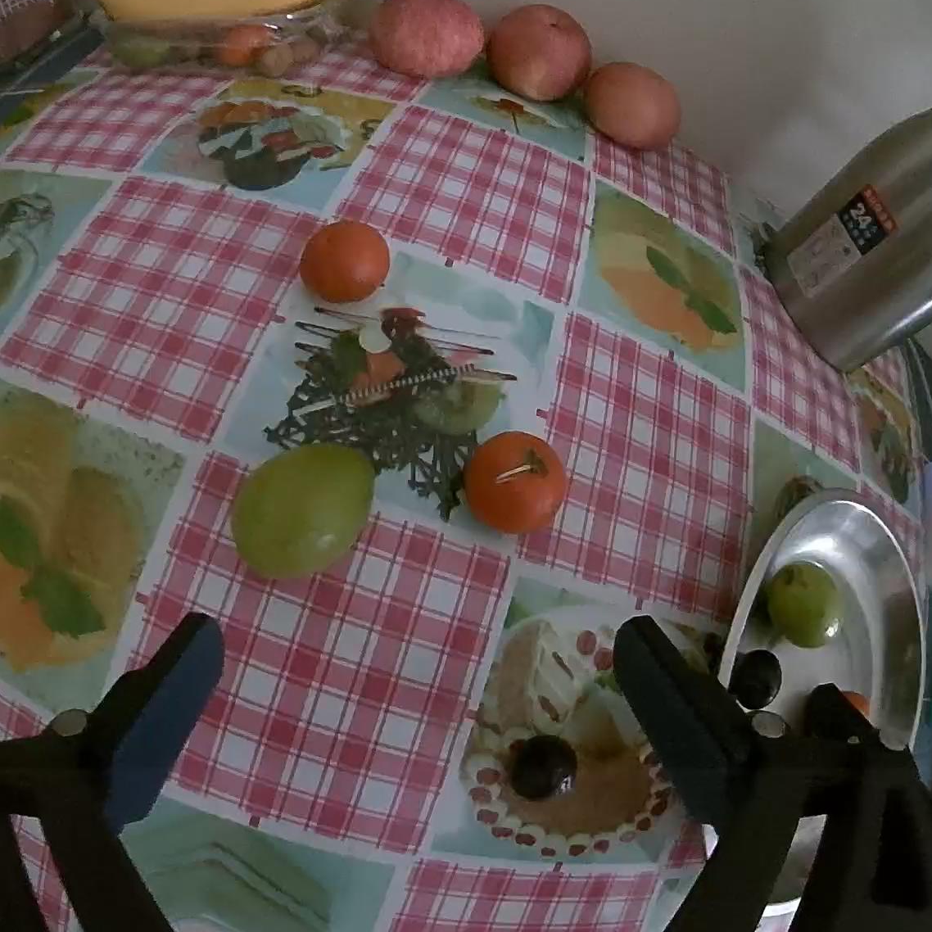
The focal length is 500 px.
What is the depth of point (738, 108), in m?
0.262
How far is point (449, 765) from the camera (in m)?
0.162
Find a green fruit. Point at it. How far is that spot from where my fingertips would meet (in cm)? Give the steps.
Where the fingertips would meet: pixel (413, 604), depth ≈ 13.1 cm
Green fruit: pixel (303, 508), depth ≈ 14.7 cm
Ahead = object depth - fingertip depth = 14.7 - 13.1 = 1.6 cm
Right of the fingertips ≈ -3.3 cm
Down from the fingertips ≈ -2.4 cm
Straight-line distance = √(ahead² + right² + down²) = √(1.6² + (-3.3)² + (-2.4)²) = 4.4 cm
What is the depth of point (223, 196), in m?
0.211
